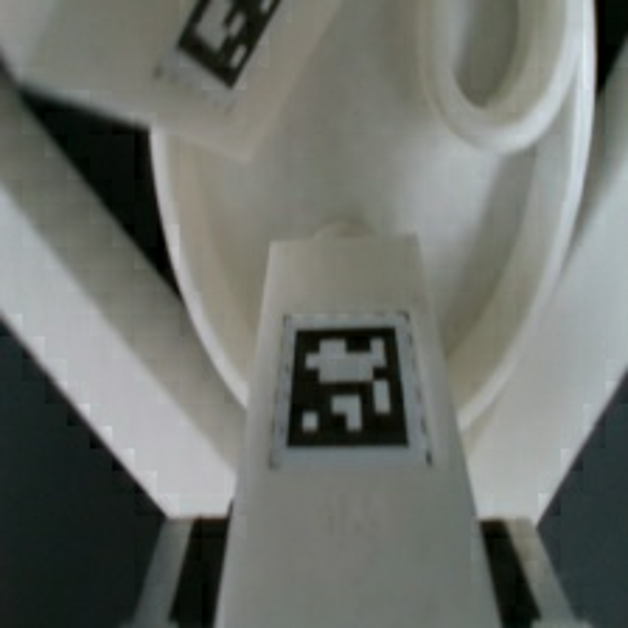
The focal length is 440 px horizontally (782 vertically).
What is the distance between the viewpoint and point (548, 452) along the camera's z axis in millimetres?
113

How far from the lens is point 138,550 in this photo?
0.578ft

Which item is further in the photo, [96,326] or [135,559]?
[135,559]

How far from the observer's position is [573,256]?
10.5cm

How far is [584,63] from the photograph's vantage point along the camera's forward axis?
98 mm

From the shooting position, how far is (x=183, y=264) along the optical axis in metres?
0.11

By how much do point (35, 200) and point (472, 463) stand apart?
0.13 m

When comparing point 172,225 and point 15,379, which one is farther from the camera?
point 15,379

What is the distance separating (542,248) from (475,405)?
0.088 feet

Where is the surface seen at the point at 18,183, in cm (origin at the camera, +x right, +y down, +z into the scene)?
(-9.0, -2.1, 13.2)

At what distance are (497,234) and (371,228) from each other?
0.04 m

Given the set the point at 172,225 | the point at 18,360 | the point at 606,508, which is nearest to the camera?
the point at 172,225

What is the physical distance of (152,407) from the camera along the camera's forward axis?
13.0 centimetres

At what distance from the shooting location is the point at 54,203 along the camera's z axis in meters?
0.14

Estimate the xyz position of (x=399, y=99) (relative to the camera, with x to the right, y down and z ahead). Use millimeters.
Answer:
(23, -33, 125)

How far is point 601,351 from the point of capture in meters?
0.11

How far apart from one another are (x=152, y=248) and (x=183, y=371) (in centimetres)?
3.4

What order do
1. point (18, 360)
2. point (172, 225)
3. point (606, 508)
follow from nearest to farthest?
point (172, 225), point (606, 508), point (18, 360)

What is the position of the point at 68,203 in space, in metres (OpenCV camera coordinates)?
(-0.079, -0.019, 0.141)

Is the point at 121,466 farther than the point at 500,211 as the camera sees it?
Yes

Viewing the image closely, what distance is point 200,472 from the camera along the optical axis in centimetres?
13.1

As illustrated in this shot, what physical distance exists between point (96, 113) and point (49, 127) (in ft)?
0.06
